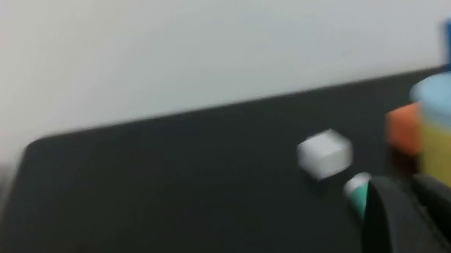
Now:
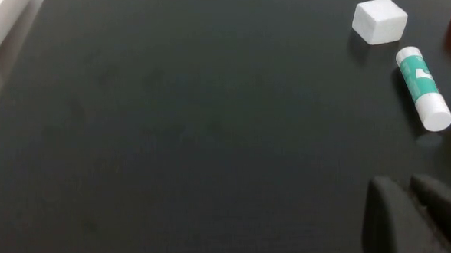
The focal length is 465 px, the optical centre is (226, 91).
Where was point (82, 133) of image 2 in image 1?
out of view
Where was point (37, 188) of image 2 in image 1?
out of view
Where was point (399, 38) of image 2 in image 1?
[347, 167]
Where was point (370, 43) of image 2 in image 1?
[319, 178]
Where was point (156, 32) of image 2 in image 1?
[120, 201]
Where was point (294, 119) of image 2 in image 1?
out of view
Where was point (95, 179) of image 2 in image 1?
out of view
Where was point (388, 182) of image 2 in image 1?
on the gripper
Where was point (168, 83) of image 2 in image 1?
out of view
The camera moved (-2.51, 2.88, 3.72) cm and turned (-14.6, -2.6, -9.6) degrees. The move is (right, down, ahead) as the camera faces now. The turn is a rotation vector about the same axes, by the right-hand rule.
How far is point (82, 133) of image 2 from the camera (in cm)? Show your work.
Same point in image 1: out of view, so can't triangulate
Estimated depth ≈ 34.7 cm
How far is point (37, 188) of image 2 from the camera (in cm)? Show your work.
Same point in image 1: out of view, so can't triangulate
Estimated depth ≈ 30.6 cm
